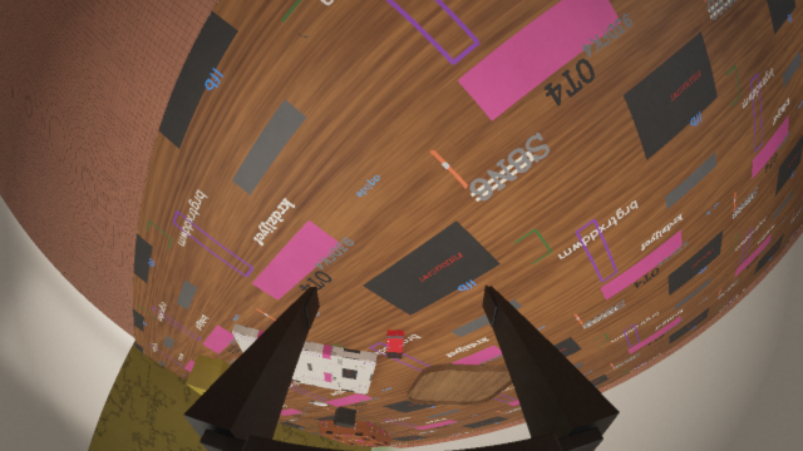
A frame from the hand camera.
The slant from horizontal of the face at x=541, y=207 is 0°.
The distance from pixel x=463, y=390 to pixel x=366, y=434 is 31.6cm.
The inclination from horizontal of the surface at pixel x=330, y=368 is 0°.
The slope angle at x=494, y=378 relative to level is 3°.
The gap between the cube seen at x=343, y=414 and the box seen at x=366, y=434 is 7.4cm.
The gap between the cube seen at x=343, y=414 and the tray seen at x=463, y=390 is 16.1cm.
